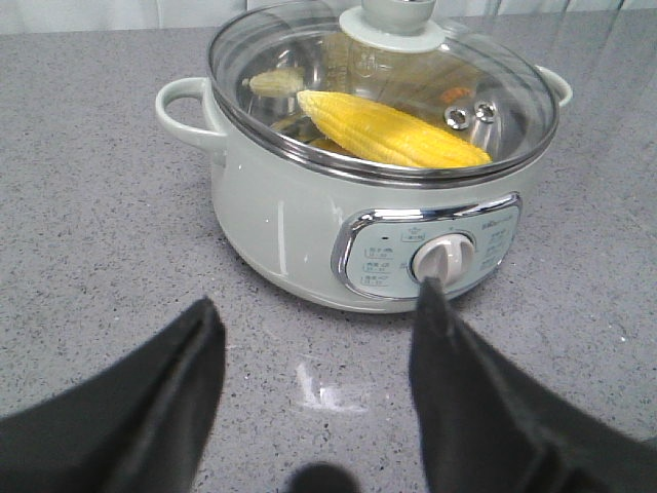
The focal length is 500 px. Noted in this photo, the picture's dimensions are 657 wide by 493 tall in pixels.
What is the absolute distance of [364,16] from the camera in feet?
1.062

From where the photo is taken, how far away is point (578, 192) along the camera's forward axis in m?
0.499

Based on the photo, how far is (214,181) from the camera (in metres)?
0.365

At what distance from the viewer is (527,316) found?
1.251ft

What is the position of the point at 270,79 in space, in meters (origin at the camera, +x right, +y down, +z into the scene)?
(-0.047, -0.115, 0.403)

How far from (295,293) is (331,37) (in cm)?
22.2

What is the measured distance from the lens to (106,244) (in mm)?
394

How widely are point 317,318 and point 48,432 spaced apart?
301mm

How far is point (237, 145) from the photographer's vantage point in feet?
0.983

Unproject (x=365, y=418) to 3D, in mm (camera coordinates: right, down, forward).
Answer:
(23, 120, 313)

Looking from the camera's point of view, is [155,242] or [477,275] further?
[155,242]

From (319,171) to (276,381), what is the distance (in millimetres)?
143

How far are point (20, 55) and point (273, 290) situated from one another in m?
0.451

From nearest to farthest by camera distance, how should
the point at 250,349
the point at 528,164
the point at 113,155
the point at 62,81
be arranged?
the point at 528,164 → the point at 250,349 → the point at 113,155 → the point at 62,81

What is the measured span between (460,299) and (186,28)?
20.61 inches

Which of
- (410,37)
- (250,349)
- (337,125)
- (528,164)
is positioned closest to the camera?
(528,164)

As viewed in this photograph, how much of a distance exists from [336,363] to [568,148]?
1.250 feet

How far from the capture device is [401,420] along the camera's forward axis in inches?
12.35

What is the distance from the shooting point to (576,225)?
46.3cm

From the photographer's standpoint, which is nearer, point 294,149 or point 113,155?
point 294,149

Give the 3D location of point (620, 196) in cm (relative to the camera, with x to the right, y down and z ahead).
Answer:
(28.7, -2.7, 50.0)

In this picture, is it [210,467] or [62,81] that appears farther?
[62,81]

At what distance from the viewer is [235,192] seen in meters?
0.326
